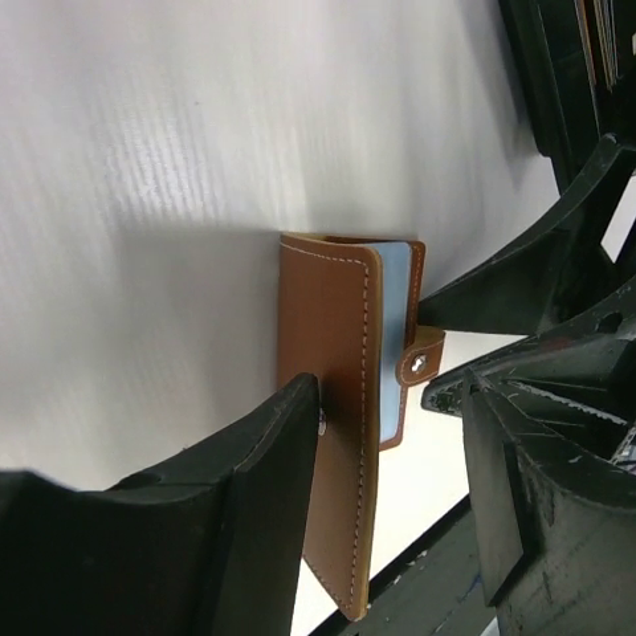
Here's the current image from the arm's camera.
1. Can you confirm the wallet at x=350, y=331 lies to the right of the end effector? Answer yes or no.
No
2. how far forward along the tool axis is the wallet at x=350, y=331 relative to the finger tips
14 millimetres
